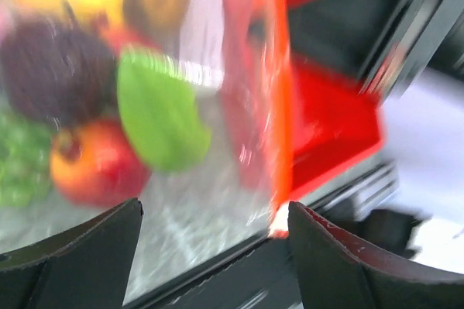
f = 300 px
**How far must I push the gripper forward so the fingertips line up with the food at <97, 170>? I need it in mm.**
57 mm

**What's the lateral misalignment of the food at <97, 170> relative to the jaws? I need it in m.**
0.088 m left

